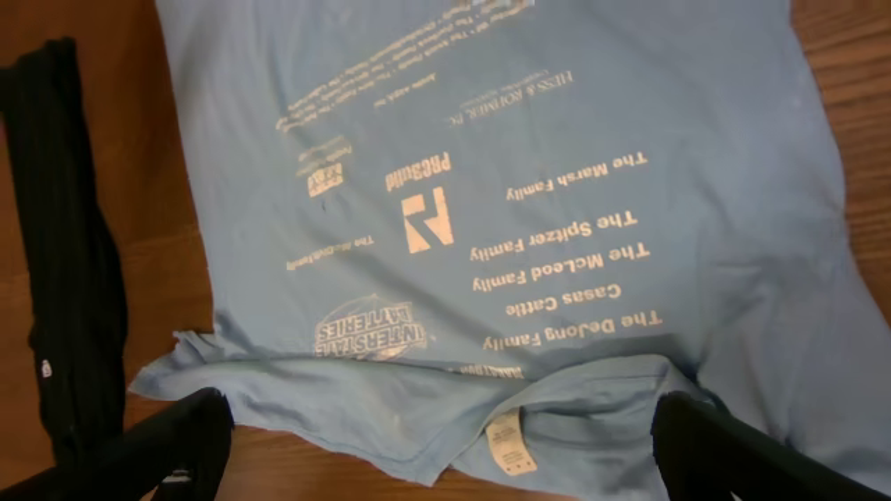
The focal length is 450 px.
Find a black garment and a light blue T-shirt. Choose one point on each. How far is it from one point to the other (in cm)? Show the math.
Black garment: at (63, 265), depth ≈ 56.6 cm
Light blue T-shirt: at (558, 209), depth ≈ 28.3 cm
Difference in the image plane ≈ 55.5 cm
Depth difference = 56.6 - 28.3 = 28.3 cm
Straight-line distance = √(difference in the image plane² + depth difference²) = √(55.5² + 28.3²) = 62.3 cm
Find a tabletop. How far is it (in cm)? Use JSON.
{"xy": [125, 251], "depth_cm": 52.0}
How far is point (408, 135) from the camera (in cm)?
33.2
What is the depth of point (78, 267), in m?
0.548
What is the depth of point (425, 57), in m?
0.323
